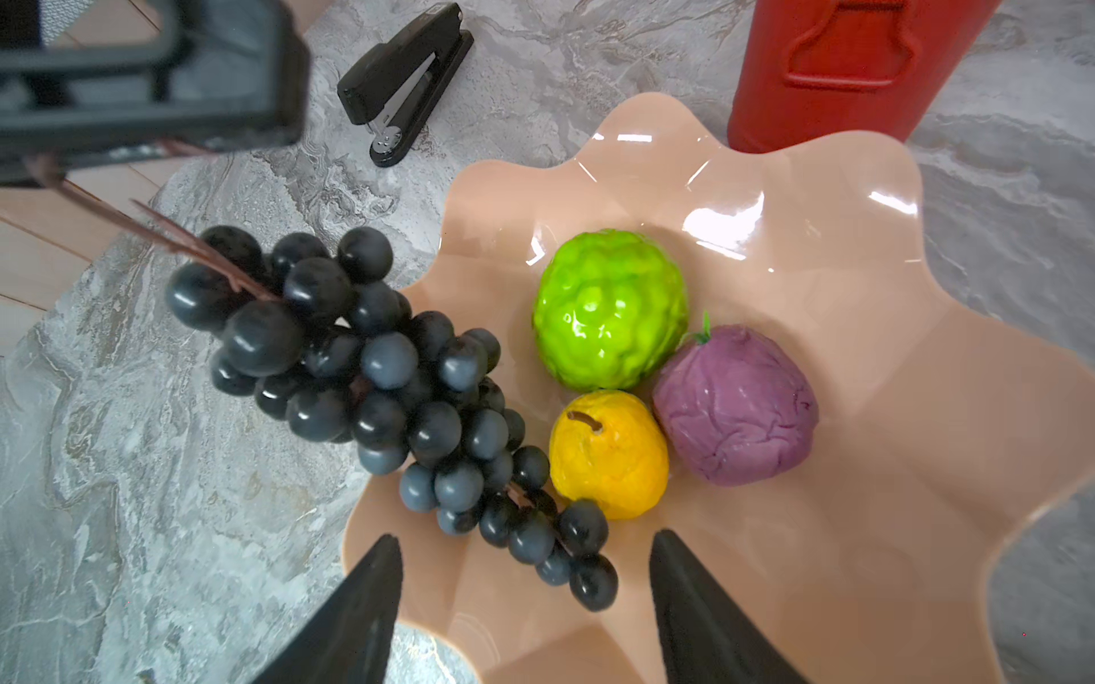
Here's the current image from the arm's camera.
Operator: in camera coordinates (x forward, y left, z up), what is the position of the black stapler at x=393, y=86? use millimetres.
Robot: [311, 103, 189]
